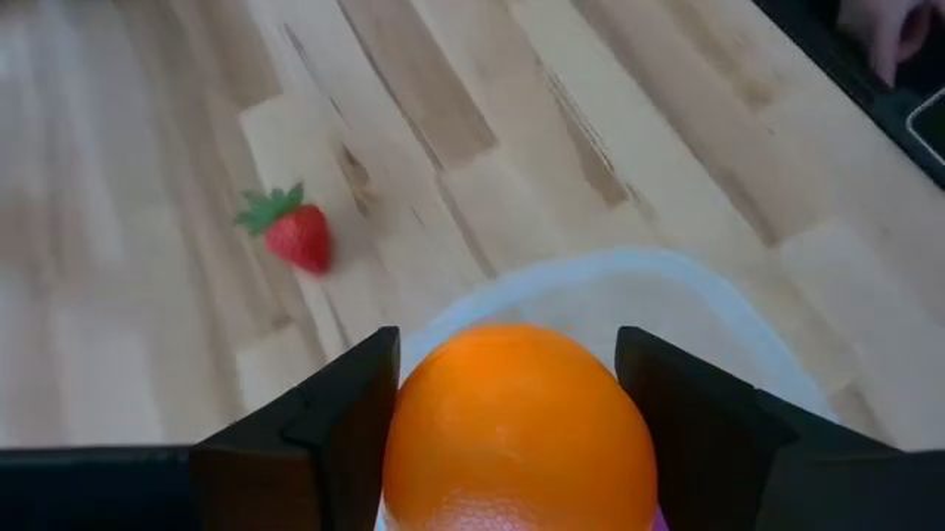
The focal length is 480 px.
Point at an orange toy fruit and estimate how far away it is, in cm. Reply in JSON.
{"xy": [520, 444], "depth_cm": 7.6}
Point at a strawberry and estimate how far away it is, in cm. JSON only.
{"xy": [300, 214], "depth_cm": 25.0}
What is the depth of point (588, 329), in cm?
23.7
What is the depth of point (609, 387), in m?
0.085
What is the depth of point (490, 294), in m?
0.249
